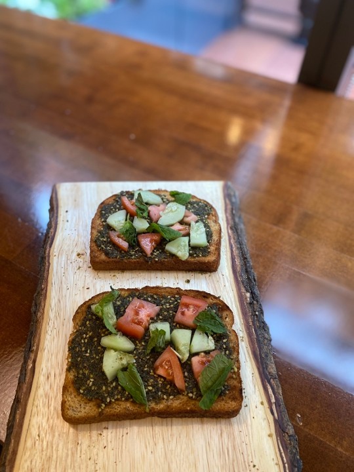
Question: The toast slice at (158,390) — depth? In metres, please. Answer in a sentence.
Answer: The range from the camera to the toast slice at (158,390) is 0.370 m.

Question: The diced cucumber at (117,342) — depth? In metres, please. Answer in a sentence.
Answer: The range from the camera to the diced cucumber at (117,342) is 0.382 m.

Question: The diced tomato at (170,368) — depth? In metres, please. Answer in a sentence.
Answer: The range from the camera to the diced tomato at (170,368) is 0.374 m.

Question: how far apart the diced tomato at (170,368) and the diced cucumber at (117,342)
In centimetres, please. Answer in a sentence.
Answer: In the real scene, the diced tomato at (170,368) and the diced cucumber at (117,342) are separated by 4.2 cm, point to point.

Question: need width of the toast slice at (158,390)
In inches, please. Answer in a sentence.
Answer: The real-world width of the toast slice at (158,390) is close to 4.7 in.

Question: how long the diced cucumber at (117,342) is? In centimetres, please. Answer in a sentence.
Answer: Judging from the image, the diced cucumber at (117,342) is about 2.4 cm long.

